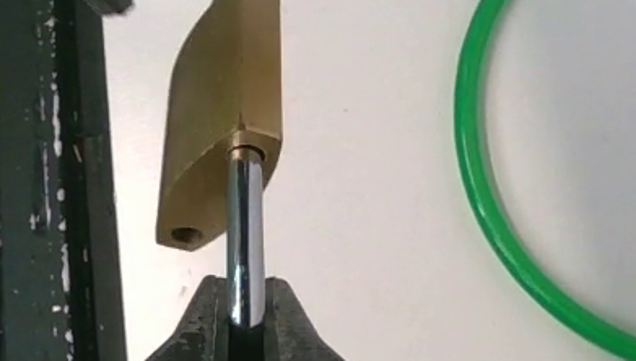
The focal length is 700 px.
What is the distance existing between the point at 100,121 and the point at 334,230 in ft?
0.511

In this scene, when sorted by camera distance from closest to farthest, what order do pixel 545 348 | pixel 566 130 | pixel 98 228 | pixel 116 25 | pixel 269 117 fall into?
pixel 269 117, pixel 545 348, pixel 566 130, pixel 98 228, pixel 116 25

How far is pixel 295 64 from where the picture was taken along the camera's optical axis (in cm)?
39.6

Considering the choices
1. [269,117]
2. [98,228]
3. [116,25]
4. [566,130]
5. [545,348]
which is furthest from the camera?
[116,25]

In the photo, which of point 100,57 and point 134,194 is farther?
point 100,57

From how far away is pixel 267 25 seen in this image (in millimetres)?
140

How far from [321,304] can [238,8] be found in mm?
238

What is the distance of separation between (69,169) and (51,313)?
0.084 meters

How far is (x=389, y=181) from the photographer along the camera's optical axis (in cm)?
37.0

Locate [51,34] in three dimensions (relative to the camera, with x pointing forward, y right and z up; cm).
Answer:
(42.1, -16.4, 8.9)

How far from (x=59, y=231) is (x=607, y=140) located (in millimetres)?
293

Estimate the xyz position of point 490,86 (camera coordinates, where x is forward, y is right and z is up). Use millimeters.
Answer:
(377, 89, 48)

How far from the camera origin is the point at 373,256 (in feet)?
1.180

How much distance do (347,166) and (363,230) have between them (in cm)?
3.5

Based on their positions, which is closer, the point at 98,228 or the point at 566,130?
the point at 566,130

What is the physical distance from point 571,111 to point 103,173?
0.255 metres

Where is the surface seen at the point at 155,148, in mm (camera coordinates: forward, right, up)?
(393, -93, 18)

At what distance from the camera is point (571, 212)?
0.353m

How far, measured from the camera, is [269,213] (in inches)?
14.68

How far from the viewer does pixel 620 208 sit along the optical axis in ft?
1.151

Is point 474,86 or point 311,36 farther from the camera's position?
point 311,36

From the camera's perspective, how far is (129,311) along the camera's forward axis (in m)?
0.368

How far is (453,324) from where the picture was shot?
345 millimetres
